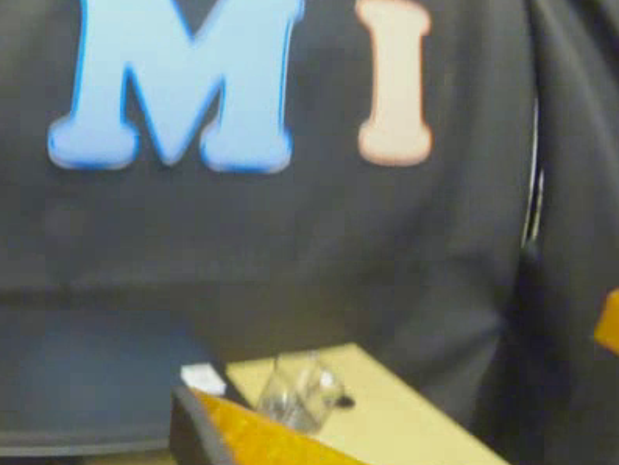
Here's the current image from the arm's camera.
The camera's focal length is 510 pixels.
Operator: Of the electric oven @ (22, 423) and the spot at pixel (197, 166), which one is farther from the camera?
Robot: spot at pixel (197, 166)
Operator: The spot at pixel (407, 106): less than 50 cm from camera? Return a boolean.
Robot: False
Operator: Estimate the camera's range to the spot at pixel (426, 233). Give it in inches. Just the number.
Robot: 42.2
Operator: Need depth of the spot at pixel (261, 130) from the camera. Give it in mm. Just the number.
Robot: 769
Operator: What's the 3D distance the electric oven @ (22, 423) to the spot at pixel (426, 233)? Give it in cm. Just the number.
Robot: 91.6
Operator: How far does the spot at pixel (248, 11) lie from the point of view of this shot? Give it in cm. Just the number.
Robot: 68.5
